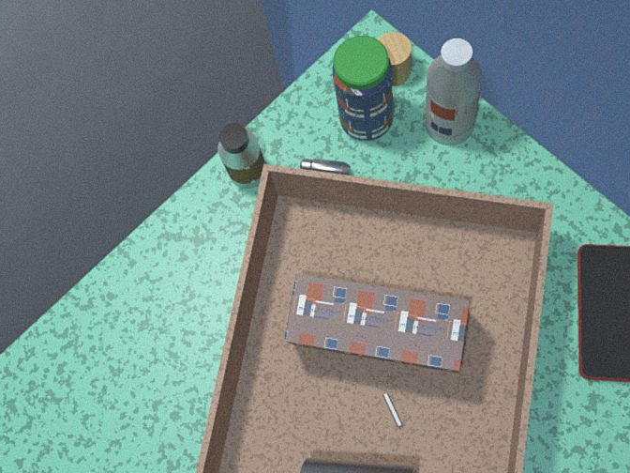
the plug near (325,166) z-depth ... 101.7 cm
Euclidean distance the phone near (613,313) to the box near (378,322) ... 24.9 cm
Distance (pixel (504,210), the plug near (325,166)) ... 20.4 cm
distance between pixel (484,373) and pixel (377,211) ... 21.0 cm
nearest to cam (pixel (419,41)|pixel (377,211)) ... Pixel (377,211)
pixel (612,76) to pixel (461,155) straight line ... 109.3 cm
